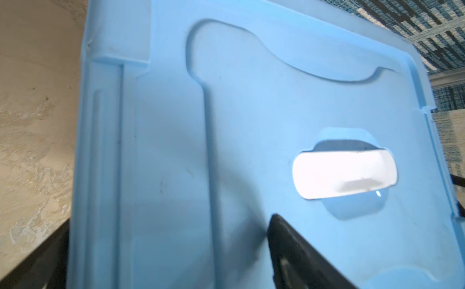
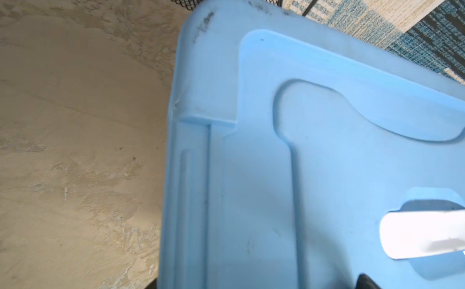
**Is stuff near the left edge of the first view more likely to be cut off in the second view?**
no

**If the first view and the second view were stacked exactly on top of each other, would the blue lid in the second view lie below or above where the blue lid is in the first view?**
below

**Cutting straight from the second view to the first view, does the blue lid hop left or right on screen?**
left

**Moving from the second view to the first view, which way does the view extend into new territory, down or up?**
down

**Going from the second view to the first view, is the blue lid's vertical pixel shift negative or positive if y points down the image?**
negative

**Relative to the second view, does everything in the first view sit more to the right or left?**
left

